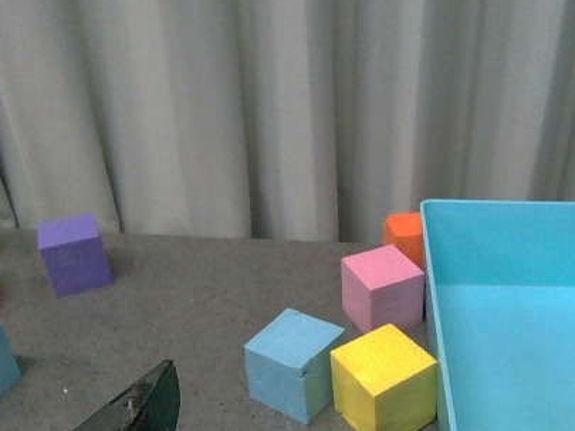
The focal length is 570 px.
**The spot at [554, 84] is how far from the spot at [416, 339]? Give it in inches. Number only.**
12.5

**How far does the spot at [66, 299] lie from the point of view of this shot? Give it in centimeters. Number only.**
62.9

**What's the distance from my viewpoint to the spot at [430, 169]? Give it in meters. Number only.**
0.684

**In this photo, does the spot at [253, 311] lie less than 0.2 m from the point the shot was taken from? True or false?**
false

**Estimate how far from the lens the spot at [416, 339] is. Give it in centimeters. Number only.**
52.7

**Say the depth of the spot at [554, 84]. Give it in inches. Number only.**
23.4

